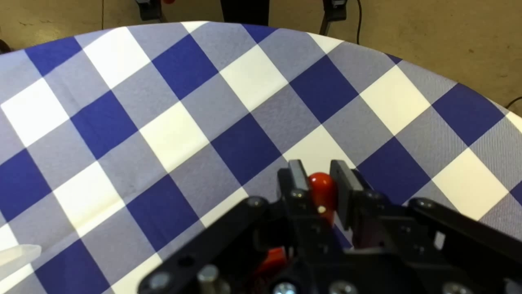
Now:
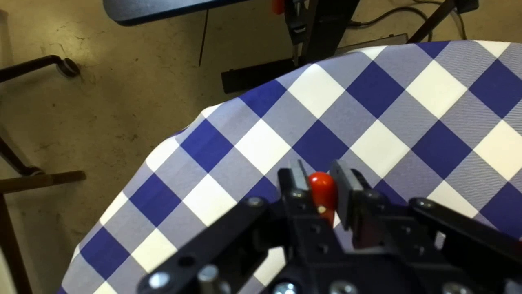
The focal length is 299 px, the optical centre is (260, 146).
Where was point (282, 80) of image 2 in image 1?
[80, 37]
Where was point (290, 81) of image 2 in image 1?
[88, 41]
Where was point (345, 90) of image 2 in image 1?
[150, 61]
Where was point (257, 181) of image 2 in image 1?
[14, 153]
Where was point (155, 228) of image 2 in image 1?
out of view
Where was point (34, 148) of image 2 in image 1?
out of view
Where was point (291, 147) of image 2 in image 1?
[69, 117]
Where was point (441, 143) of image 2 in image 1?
[248, 142]
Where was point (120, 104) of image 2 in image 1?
hidden
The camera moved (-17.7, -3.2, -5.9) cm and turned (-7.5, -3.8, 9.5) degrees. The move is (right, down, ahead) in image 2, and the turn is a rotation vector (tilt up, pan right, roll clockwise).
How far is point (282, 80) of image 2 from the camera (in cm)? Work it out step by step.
In image 1: (80, 37)
Lens distortion: small
With the camera's turn undone = (80, 37) rotated by (7.5, 3.8, -9.5) degrees = (79, 27)
Parallax in x = 79 - 282 = -203 px
Pixels from centre = 79 - 260 = -181 px
Depth = (focal length × move right - pixels from centre × move ahead) / parallax = (299 × (-17.7) - (-181) × (-5.9)) / (-203) = (-5292.3 - 1067.9) / (-203) = -6360.2 / (-203) = 31.3 cm
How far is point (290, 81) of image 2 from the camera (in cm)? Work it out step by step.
In image 1: (88, 41)
Lens distortion: small
With the camera's turn undone = (88, 41) rotated by (7.5, 3.8, -9.5) degrees = (88, 29)
Parallax in x = 88 - 290 = -202 px
Pixels from centre = 88 - 260 = -172 px
Depth = (focal length × move right - pixels from centre × move ahead) / parallax = (299 × (-17.7) - (-172) × (-5.9)) / (-202) = (-5292.3 - 1014.8) / (-202) = -6307.1 / (-202) = 31.2 cm
